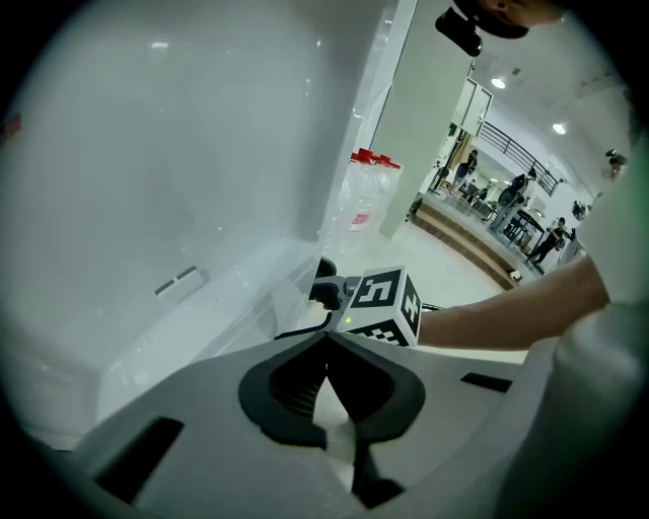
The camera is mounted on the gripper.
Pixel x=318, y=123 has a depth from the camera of 3.6 inches.
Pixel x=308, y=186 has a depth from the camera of 5.0 inches.
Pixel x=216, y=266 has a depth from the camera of 3.7 inches.
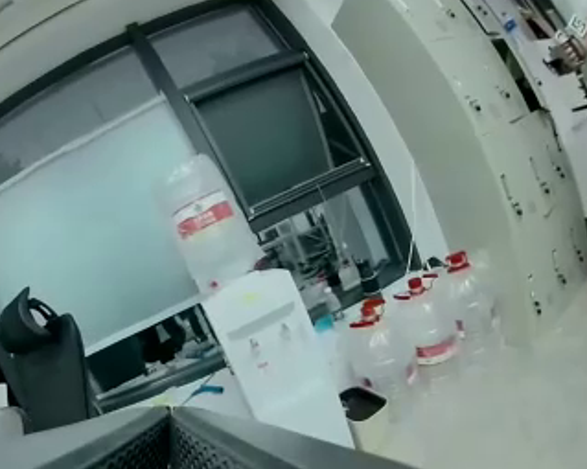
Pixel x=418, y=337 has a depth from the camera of 47.6 inches.
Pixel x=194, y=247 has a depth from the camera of 34.4 inches.
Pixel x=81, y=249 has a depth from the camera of 49.6 inches.
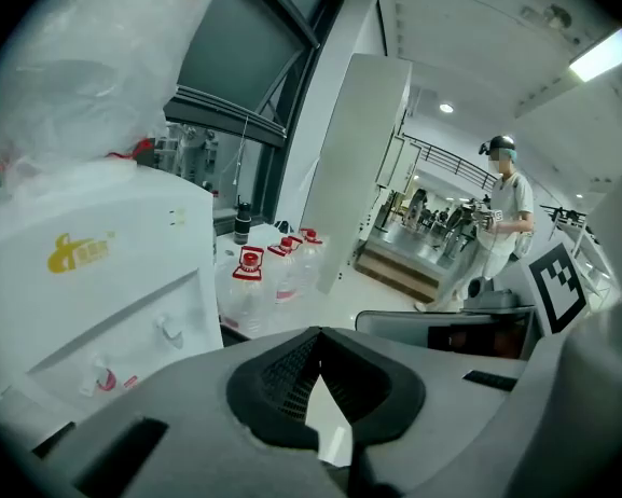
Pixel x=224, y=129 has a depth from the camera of 26.7 inches.
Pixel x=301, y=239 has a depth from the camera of 39.4 inches.
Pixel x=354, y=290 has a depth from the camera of 58.9 inches.
